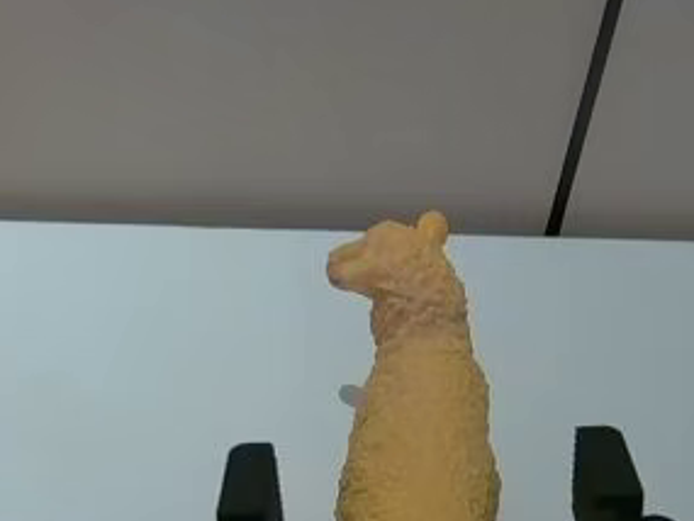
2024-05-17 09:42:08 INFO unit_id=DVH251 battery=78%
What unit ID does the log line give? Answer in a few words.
DVH251

How far into the scene is the surface at (52,181), counting from the camera? In inches, please. Just the number.
11

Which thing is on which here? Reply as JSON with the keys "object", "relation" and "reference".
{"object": "yellowish animal figure", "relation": "on", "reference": "pale surface"}

Are the camera and the surface at (30,225) less than 20 inches apart?
yes

Tell me which of the yellow llama toy at (415,439) and the surface at (483,105) is more distant from the lens.
surface at (483,105)

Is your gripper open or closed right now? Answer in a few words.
It is open.

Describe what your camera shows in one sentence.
A yellowish-tan animal figure with a textured body is seen against a pale surface, with two dark gripper fingers at the bottom of the view and a grey background with a dark line above.

Tell me the distance between the camera and the surface at (602,412). In inches, please. Just the number.
10

